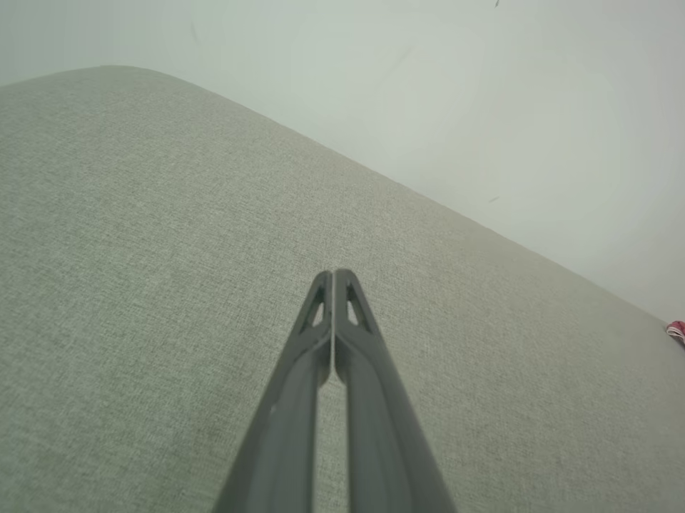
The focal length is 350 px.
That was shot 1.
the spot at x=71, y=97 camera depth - 30.2 centimetres
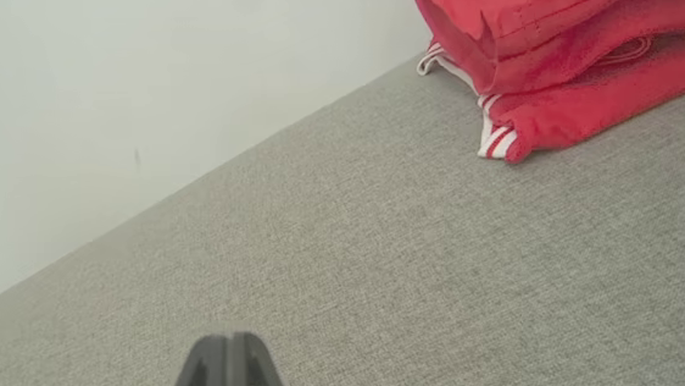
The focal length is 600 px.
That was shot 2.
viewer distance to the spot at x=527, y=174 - 27.3 centimetres
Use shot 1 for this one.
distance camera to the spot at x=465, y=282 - 32.4 centimetres
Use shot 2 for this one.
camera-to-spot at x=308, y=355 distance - 23.1 centimetres
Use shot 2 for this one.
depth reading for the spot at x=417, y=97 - 39.4 centimetres
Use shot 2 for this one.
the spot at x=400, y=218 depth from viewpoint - 28.2 centimetres
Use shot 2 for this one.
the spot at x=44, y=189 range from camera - 61.5 centimetres
